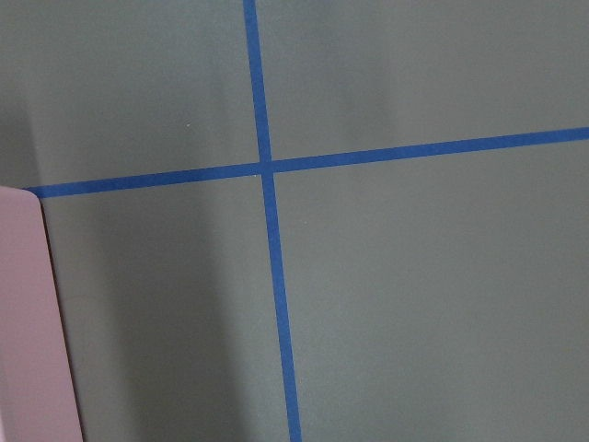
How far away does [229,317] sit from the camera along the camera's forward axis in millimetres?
360

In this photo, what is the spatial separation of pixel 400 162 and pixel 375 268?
0.092 meters

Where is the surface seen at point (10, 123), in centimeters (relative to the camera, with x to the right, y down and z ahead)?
(-23.3, -7.8, 34.7)

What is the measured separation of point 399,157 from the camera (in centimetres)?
35.5

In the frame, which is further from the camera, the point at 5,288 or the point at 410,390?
the point at 410,390

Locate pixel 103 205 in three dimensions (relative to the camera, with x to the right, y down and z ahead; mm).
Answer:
(-159, -12, 353)

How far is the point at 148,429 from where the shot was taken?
36.4 centimetres

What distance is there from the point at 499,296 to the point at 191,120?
11.77 inches

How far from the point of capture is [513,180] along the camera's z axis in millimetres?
358

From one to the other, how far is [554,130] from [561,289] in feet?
0.445

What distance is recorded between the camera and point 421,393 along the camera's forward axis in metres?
0.367

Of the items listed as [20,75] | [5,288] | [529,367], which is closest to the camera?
[5,288]

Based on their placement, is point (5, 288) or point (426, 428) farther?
point (426, 428)

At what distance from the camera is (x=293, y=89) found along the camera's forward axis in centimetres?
35.0

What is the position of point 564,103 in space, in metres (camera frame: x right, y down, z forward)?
(0.225, -0.097, 0.355)

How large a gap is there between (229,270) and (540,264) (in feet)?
0.869

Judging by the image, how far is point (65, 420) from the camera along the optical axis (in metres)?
0.336

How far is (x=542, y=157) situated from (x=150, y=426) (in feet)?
1.324

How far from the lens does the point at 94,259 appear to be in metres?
0.355

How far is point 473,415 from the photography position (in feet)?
1.212

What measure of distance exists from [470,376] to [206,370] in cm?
22.7

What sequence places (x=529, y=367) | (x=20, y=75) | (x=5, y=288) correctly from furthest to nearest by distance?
(x=529, y=367) → (x=20, y=75) → (x=5, y=288)

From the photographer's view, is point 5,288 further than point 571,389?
No
